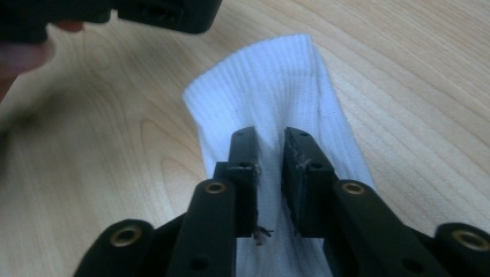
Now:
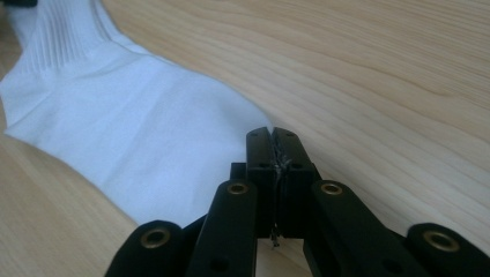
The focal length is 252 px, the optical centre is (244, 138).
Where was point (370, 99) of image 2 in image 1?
out of view
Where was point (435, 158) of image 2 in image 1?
out of view
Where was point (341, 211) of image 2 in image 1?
on the gripper
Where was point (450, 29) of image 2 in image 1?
out of view
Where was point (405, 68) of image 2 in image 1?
out of view
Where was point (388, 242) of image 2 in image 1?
on the gripper
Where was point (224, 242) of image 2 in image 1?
on the gripper
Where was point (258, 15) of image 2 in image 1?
out of view
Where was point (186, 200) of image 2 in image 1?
out of view
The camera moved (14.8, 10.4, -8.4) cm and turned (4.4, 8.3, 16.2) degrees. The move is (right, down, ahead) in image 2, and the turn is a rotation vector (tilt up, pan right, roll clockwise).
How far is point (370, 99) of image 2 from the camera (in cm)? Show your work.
In image 1: out of view, so can't triangulate
Depth: about 14.0 cm
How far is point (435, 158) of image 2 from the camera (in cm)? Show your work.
In image 1: out of view, so can't triangulate
Depth: about 12.3 cm
